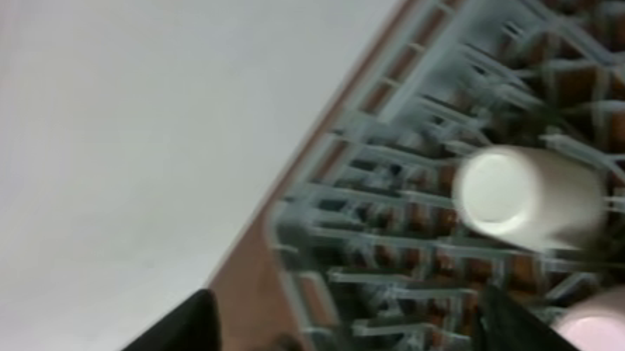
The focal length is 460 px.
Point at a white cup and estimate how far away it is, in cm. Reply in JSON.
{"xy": [528, 195], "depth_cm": 28.1}
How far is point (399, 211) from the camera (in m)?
0.468
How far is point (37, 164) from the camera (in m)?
0.503
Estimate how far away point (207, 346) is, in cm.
8.7
